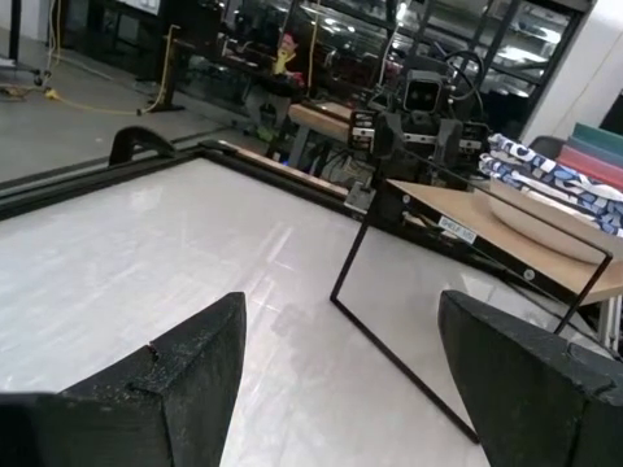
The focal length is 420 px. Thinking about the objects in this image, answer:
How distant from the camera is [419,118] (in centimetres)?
58.4

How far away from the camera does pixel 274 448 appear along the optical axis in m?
0.284

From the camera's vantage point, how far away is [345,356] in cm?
40.5

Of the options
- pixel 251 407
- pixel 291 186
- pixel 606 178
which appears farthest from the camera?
pixel 291 186

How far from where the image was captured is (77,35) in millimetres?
4658

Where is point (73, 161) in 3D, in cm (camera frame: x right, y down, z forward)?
(-144.6, -43.7, 251.5)

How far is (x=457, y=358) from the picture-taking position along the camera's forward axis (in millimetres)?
95

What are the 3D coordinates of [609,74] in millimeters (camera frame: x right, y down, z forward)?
(2893, -1544, 4098)

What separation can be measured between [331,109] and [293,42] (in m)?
2.479

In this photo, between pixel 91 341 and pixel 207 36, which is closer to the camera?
pixel 91 341

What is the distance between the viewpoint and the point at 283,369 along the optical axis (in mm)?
358

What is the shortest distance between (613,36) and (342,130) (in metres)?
3.669

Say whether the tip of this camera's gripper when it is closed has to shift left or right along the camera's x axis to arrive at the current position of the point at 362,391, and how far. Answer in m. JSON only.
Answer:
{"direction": "right", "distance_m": 0.037}

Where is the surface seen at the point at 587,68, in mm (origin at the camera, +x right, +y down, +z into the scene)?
(2683, -1610, 4104)

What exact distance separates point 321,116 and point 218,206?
1538 millimetres

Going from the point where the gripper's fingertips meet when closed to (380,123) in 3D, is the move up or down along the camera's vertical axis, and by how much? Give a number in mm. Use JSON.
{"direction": "up", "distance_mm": 169}

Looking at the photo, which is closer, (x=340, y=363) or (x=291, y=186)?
(x=340, y=363)

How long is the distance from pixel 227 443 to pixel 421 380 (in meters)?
0.203

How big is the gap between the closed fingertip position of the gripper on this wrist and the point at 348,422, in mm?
257

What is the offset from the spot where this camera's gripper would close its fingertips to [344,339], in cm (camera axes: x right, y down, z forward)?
(2.5, 8.8, 31.9)

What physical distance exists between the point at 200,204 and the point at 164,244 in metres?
0.148

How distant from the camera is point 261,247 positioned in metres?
0.551

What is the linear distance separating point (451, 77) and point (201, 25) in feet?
14.271

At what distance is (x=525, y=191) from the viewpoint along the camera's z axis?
1.226 ft

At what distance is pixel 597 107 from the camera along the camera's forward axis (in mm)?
4190

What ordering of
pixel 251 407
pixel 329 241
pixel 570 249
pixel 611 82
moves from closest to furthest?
1. pixel 251 407
2. pixel 570 249
3. pixel 329 241
4. pixel 611 82

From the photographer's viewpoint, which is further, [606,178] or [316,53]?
[316,53]
